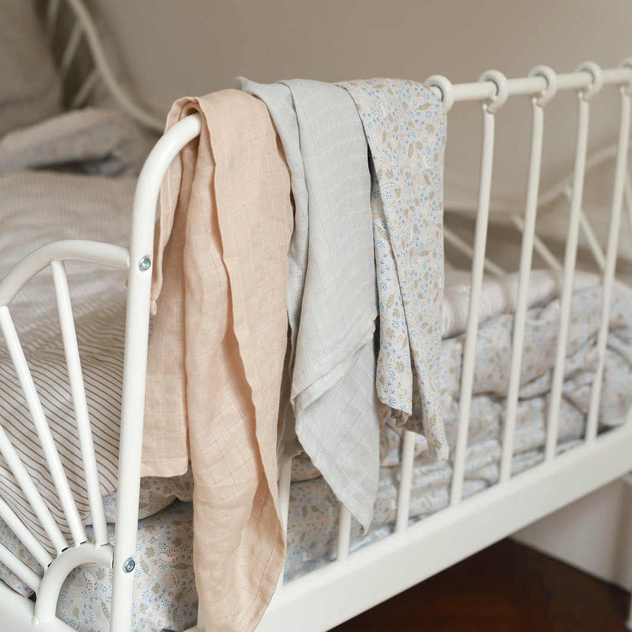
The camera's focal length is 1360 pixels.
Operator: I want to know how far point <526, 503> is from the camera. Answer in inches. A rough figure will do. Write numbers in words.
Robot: sixty inches
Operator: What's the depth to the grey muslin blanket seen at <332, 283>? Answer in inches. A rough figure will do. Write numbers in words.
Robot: forty-four inches
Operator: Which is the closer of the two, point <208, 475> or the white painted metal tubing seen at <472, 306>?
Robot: point <208, 475>
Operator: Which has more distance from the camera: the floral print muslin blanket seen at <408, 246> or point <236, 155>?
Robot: the floral print muslin blanket seen at <408, 246>
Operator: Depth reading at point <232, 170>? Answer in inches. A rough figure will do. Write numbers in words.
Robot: forty-one inches
